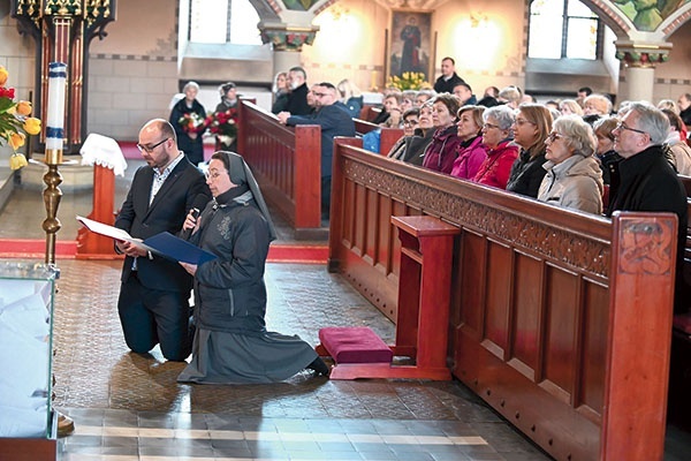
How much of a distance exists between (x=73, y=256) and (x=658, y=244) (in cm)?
612

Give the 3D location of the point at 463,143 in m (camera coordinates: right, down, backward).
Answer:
(0.73, -0.54, -7.60)

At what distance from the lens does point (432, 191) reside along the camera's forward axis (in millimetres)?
6973

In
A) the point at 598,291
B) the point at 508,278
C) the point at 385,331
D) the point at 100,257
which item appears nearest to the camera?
the point at 598,291

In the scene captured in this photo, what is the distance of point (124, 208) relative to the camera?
672 cm

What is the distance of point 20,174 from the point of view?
1485 centimetres

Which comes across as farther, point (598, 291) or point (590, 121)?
point (590, 121)

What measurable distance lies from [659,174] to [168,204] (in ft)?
8.47

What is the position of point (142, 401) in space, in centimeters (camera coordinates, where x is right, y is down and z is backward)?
(-93, 78, -566)

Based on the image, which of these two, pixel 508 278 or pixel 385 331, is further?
pixel 385 331

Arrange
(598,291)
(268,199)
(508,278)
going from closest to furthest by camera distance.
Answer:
(598,291), (508,278), (268,199)

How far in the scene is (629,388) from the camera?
441cm

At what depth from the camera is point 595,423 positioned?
4629 mm

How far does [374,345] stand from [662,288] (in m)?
2.30

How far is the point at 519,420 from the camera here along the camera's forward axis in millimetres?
5402

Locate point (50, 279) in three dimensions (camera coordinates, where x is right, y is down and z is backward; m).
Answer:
(-1.03, 0.17, -4.29)

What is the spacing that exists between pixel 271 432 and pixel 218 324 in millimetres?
921

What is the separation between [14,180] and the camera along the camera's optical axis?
48.1ft

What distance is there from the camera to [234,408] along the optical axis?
5621 millimetres

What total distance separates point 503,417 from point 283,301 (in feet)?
9.38

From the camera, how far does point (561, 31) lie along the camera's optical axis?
24.2 m

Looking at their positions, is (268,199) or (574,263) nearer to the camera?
(574,263)

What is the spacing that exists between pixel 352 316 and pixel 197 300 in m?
1.86
